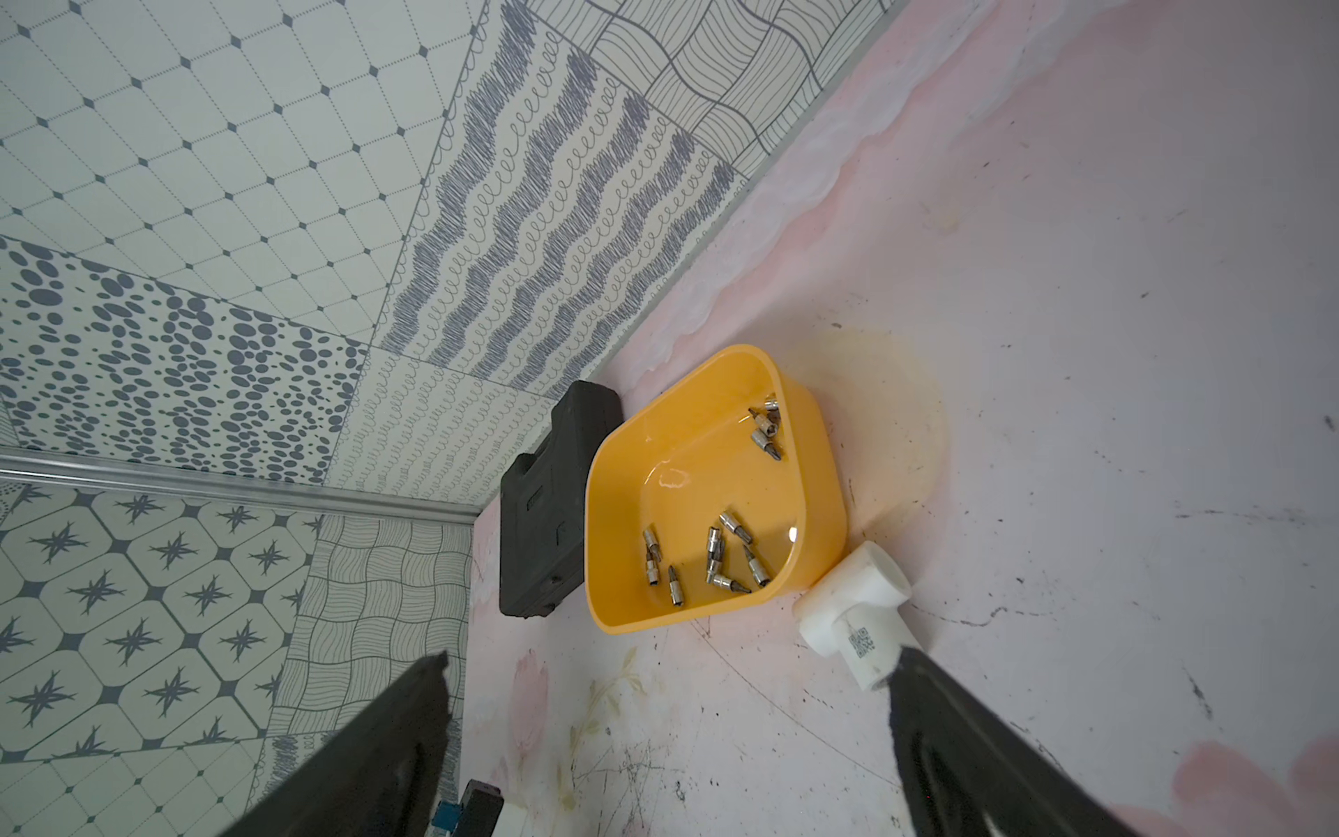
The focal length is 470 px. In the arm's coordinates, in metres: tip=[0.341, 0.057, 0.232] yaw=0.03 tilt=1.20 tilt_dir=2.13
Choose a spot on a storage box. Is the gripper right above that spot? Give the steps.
Storage box: at (696, 464)
Spot straight below the gripper: (1041, 673)
Offset right in the picture ≈ -0.218 m
Offset up in the picture ≈ 0.156 m
Picture right, in the arm's axes = (cos(yaw), sin(yaw)) = (cos(0.03), sin(0.03)) = (1.000, 0.030)
Picture up, in the arm's axes = (-sin(yaw), cos(yaw)) = (-0.030, 1.000)
Move = offset right × picture right + offset up × picture up = -0.218 × (1.000, 0.030) + 0.156 × (-0.030, 1.000) = (-0.223, 0.149) m
Target = tip + move = (0.341, 0.057) + (-0.223, 0.149) = (0.118, 0.206) m
Length of the move = √((-0.223)² + 0.149²) = 0.268 m
Lined up (within 0.02 m)? 0.268 ≥ 0.02, so no
